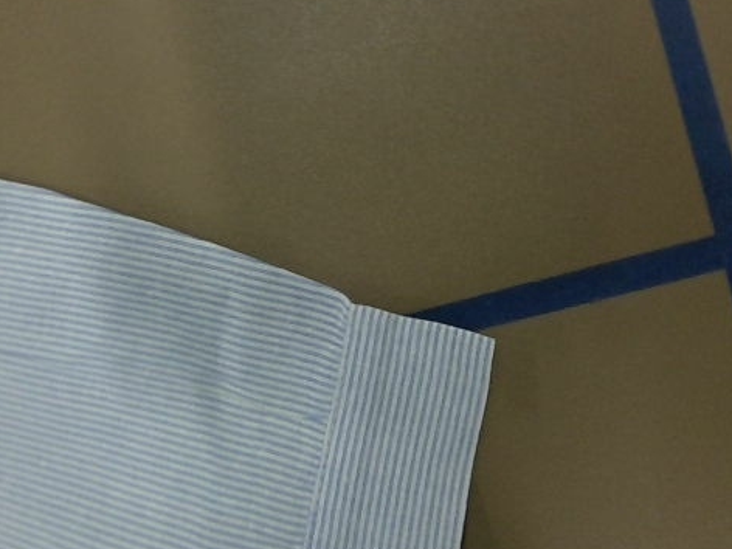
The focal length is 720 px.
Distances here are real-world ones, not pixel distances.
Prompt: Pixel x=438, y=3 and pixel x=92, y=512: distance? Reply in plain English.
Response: They're about 7 inches apart.

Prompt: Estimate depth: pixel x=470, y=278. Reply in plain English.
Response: 8 inches or so.

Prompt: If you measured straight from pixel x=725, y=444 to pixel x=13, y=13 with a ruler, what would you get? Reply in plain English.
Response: Roughly 10 inches.

